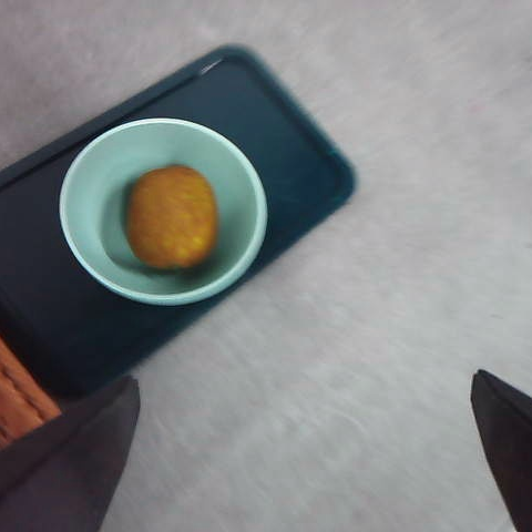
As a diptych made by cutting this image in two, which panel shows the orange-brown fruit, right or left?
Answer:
Left.
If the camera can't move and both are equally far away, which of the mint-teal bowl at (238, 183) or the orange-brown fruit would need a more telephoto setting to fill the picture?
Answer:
The orange-brown fruit.
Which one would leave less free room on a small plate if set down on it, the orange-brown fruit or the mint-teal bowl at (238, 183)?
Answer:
The mint-teal bowl.
